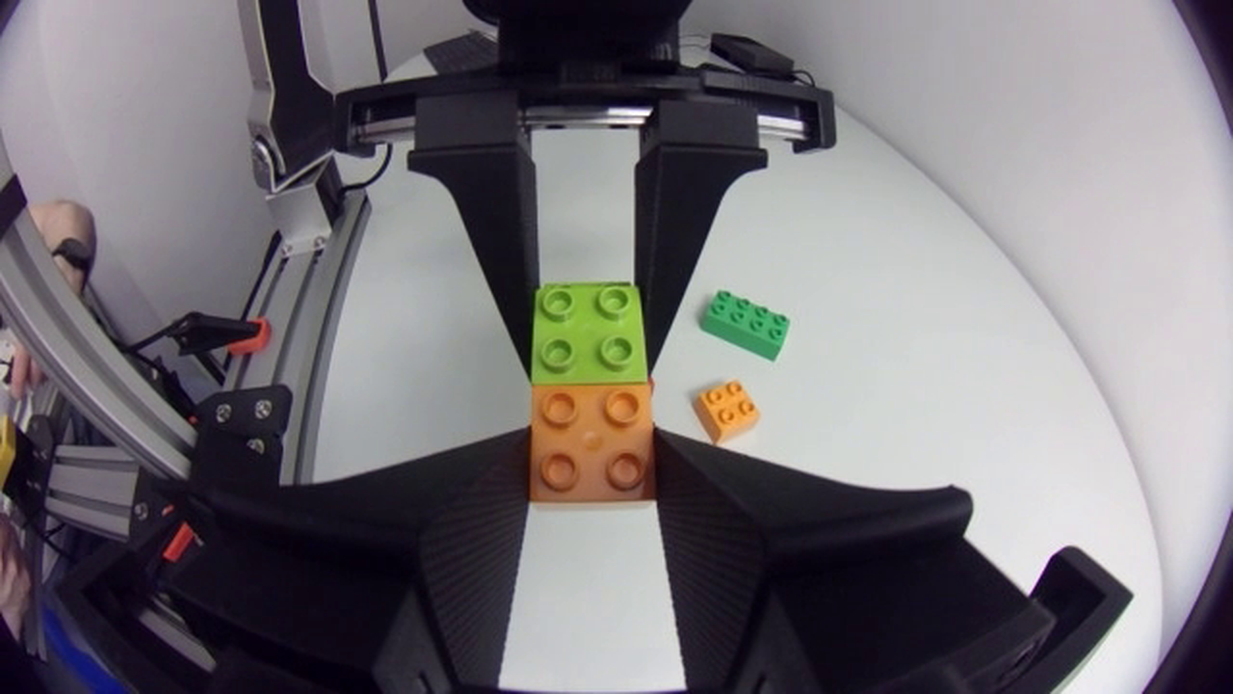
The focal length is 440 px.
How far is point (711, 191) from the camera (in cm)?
11.2
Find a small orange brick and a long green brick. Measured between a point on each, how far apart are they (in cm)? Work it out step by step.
Small orange brick: at (727, 407), depth ≈ 26.9 cm
Long green brick: at (744, 322), depth ≈ 31.8 cm
Gap in the image plane ≈ 6.1 cm
Depth gap = 31.8 - 26.9 = 4.9 cm
Straight-line distance = sqrt(gap in the image plane^2 + depth gap^2) = sqrt(6.1^2 + 4.9^2) = 7.8 cm
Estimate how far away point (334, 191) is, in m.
0.357
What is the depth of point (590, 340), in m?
0.128
